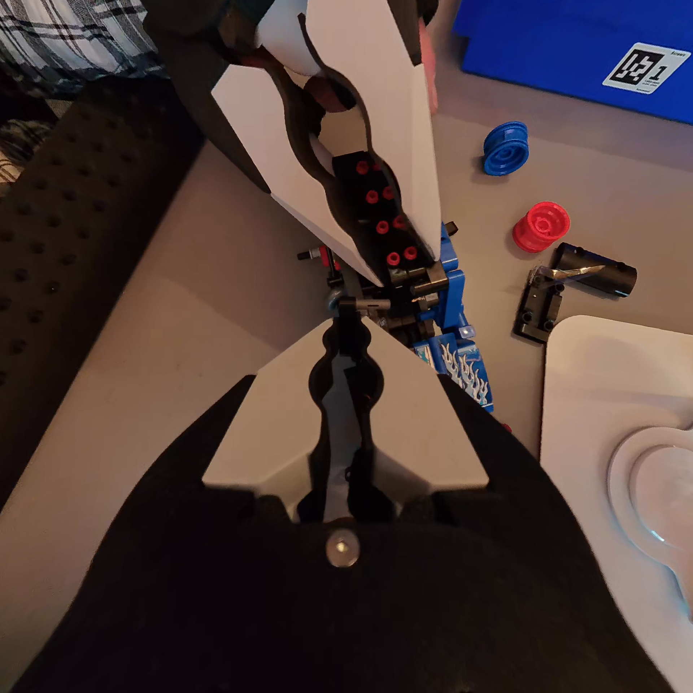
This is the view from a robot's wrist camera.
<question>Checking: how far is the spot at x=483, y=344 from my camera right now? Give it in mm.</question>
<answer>Roughly 215mm.</answer>
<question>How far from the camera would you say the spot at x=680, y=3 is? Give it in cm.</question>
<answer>Roughly 18.8cm.</answer>
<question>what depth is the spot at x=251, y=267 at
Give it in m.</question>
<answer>Roughly 0.223m.</answer>
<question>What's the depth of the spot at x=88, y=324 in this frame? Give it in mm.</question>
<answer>Roughly 203mm.</answer>
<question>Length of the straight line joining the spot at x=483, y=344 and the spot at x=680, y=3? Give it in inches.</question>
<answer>Roughly 9.8in.</answer>
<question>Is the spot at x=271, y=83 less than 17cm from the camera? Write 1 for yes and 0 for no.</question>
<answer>1</answer>
